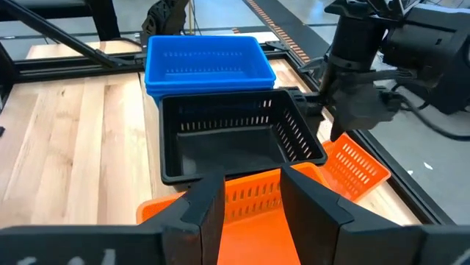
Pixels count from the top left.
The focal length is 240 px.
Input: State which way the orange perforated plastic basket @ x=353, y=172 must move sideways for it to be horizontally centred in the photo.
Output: left
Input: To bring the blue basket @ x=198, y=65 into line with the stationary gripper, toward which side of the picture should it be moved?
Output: right
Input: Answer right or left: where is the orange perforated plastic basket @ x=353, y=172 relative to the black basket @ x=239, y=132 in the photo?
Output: right
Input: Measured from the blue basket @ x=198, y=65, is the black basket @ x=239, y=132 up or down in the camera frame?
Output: down
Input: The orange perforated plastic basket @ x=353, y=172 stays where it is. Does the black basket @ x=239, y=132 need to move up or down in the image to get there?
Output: down
